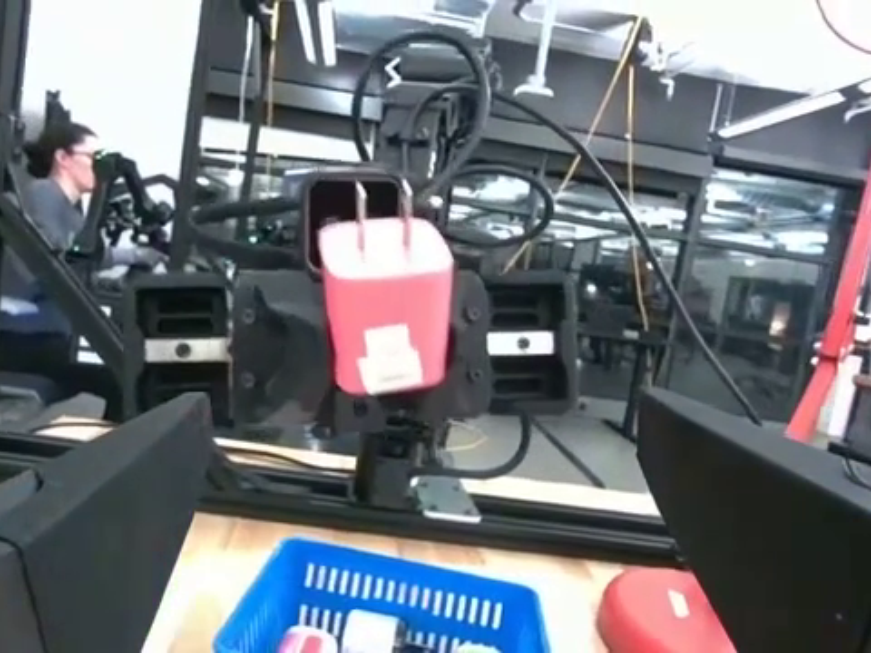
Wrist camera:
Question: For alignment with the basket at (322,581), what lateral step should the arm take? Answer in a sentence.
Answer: The lateral shift required before the jaws line up with the basket at (322,581) is 4.6 centimetres left.

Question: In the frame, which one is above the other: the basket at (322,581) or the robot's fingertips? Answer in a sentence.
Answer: The robot's fingertips appear above the basket at (322,581) in the frame.

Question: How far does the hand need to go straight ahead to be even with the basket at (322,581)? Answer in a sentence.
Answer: The axial distance from the jaws to the basket at (322,581) is 17.6 centimetres.

